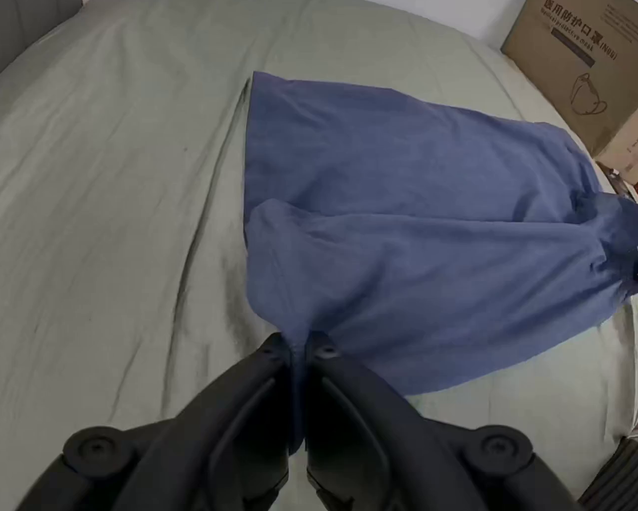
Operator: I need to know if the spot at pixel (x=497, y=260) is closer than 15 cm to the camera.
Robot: no
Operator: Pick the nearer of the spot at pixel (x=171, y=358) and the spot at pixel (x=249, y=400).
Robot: spot at pixel (x=249, y=400)
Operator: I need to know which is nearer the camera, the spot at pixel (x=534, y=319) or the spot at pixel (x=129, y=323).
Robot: spot at pixel (x=129, y=323)
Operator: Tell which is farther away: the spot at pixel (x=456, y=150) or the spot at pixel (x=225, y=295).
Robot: spot at pixel (x=456, y=150)
